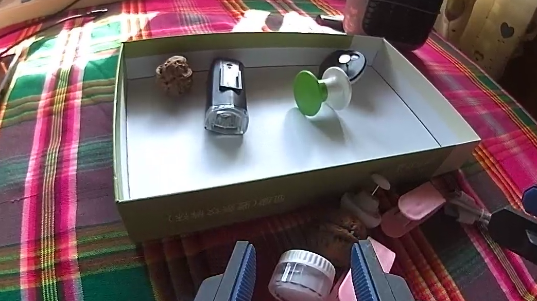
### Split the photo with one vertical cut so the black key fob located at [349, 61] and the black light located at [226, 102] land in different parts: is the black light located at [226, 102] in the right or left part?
left

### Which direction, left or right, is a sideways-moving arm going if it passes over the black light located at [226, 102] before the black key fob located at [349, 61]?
right

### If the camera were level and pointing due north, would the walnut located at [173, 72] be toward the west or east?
west

